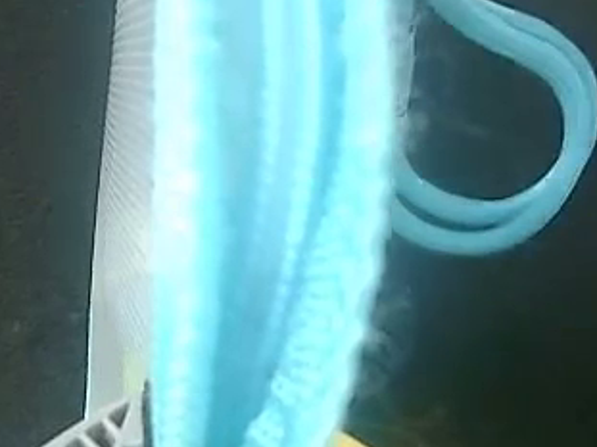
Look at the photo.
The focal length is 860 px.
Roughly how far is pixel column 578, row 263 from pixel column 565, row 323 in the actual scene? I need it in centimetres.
2.2

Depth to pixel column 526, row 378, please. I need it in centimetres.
26.1

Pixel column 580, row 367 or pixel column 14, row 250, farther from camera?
pixel column 14, row 250

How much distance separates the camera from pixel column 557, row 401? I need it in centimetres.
25.4

